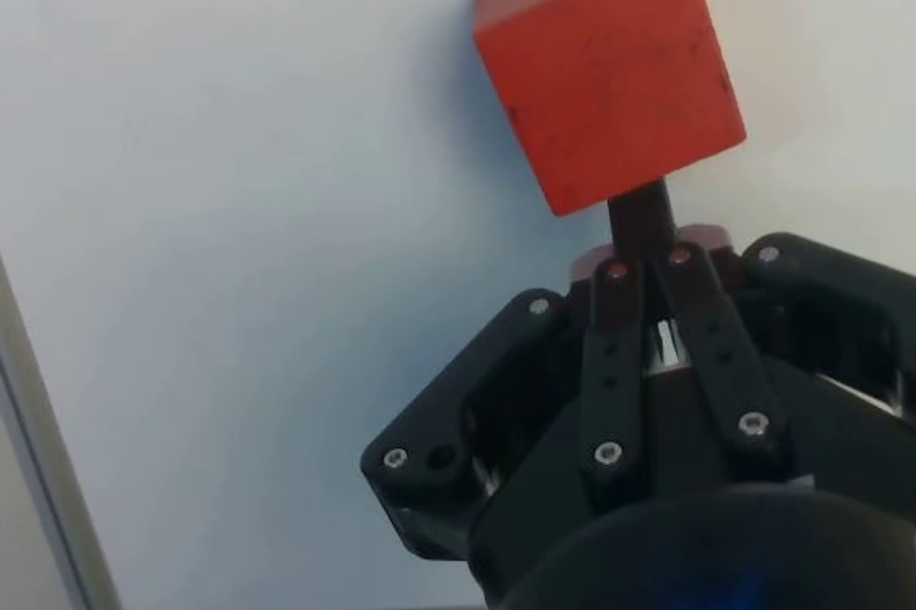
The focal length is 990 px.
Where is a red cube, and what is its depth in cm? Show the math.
Location: (596, 41)
Edges: (505, 105), (710, 21)
Size in the image = sqrt((710 - 505)^2 + (105 - 21)^2) = 222 px
Real size ≈ 4.2 cm
Depth = focal length * real size / size in the image = 990 * 4.2 / 222 = 18.7 cm
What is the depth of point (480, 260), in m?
0.306
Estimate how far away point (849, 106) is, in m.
0.283
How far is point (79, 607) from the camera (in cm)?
38.5
